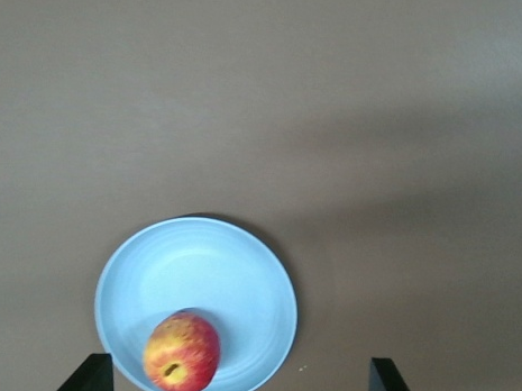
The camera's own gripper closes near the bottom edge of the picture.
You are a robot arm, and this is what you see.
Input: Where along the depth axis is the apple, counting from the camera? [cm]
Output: 39.7 centimeters
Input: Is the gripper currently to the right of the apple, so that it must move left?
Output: Yes
